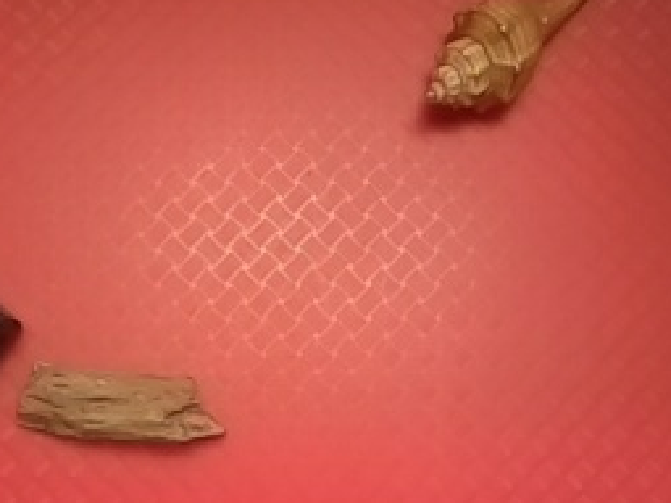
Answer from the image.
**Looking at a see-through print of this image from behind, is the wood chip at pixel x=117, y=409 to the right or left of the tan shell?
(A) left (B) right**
(B) right

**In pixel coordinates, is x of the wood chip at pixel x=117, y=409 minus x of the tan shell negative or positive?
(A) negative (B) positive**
(A) negative

